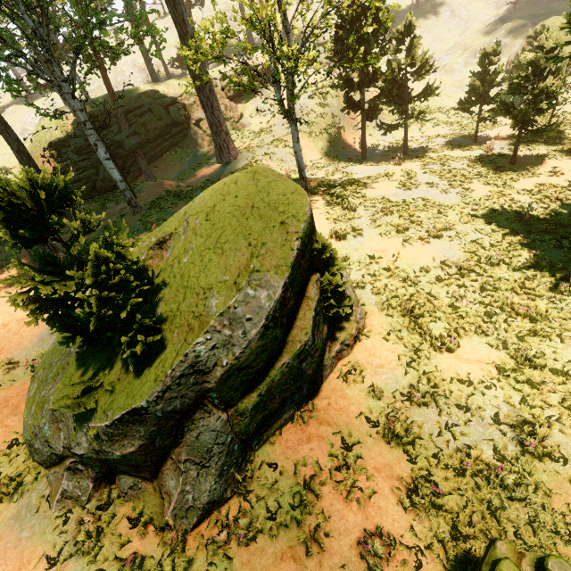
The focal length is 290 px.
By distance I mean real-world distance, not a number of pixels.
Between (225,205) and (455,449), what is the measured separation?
7.61 meters

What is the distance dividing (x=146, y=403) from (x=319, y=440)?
12.9ft

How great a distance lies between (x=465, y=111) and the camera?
21984 millimetres

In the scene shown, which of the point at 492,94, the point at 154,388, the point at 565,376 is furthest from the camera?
the point at 492,94

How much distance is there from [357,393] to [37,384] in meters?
9.04

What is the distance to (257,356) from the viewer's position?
545cm

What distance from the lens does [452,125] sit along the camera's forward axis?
91.0ft

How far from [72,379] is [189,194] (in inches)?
716

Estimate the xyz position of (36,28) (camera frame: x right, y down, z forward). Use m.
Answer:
(-12.95, -13.37, 14.83)

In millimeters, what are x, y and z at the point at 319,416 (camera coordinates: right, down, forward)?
(858, 3264, 7129)

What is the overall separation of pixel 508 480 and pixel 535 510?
0.59 meters

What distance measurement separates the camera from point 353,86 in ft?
70.5

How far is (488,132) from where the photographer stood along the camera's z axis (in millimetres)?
24281

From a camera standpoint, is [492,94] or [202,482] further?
[492,94]

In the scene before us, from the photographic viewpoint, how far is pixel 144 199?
2311cm

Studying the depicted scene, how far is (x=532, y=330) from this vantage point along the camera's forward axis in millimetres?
8078

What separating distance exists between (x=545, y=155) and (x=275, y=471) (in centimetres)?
2346

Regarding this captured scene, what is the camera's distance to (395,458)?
244 inches

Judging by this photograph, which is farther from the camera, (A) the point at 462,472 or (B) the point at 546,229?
(B) the point at 546,229

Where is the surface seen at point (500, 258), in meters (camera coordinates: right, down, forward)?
(7.82, -0.99, 10.40)

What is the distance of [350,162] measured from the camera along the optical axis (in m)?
23.0

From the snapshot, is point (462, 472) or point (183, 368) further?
point (462, 472)

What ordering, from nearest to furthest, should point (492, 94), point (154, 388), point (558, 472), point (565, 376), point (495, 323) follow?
point (154, 388) < point (558, 472) < point (565, 376) < point (495, 323) < point (492, 94)
